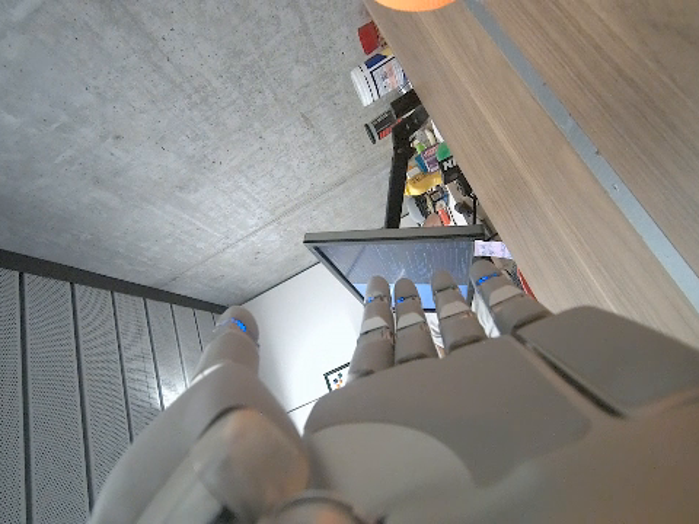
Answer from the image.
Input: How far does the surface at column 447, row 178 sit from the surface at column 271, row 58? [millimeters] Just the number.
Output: 691
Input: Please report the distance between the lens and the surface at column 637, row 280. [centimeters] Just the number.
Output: 25.9
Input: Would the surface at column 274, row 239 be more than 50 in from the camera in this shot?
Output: Yes.
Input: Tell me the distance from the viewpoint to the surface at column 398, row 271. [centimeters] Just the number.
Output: 81.8
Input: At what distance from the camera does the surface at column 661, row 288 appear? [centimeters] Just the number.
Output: 23.9
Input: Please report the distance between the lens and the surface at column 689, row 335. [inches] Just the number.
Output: 9.1
